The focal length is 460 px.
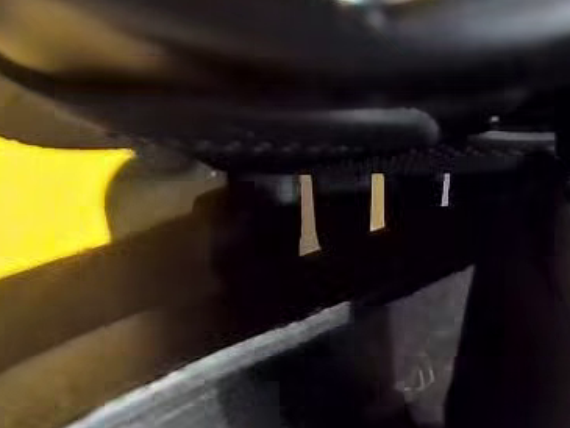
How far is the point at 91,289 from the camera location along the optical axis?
0.239 feet

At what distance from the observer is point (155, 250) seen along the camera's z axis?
7.9 cm

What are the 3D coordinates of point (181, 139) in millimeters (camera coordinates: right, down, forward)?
(-13, -10, 68)

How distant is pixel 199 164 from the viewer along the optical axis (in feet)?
0.283

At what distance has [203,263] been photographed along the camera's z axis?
0.259ft

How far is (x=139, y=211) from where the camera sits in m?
0.081

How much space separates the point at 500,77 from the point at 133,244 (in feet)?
0.194

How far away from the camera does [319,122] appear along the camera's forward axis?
0.187 ft

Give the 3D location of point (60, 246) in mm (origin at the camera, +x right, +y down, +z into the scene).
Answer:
(-32, 5, 75)

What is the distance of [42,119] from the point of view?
0.078 meters

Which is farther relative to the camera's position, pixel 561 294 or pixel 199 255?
pixel 199 255

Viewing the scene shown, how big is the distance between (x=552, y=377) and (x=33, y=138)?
7.9cm

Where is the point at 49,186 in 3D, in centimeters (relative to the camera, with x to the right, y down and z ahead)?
(-3.4, -0.4, 7.7)

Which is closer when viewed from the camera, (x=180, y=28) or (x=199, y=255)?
(x=180, y=28)

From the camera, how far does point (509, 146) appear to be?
6.2 cm

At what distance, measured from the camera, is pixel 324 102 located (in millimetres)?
54

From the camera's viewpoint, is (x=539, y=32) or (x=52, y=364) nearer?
(x=539, y=32)

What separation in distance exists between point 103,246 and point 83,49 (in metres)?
0.031
